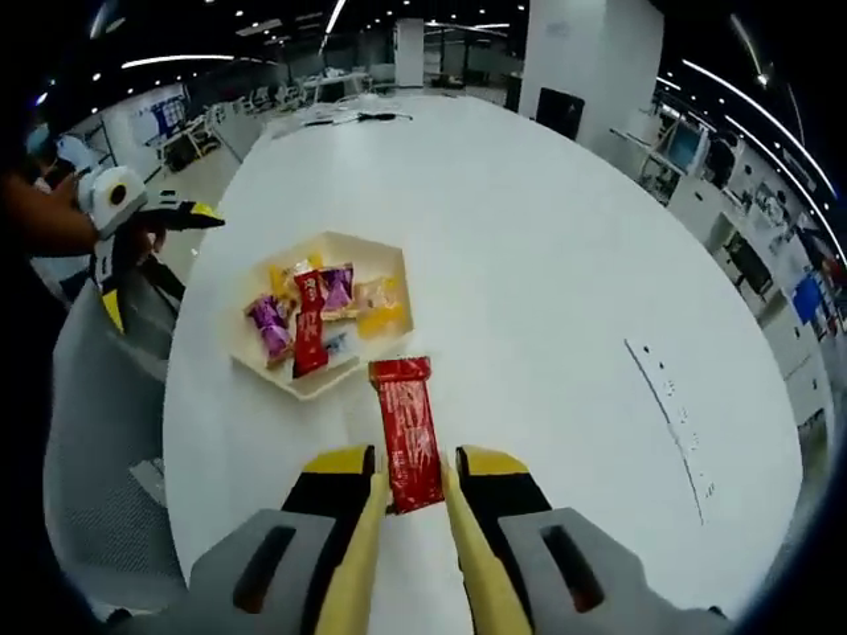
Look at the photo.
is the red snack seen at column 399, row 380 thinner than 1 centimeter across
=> No.
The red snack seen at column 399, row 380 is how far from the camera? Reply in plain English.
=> In camera coordinates, the red snack seen at column 399, row 380 has a depth of 15.5 centimeters.
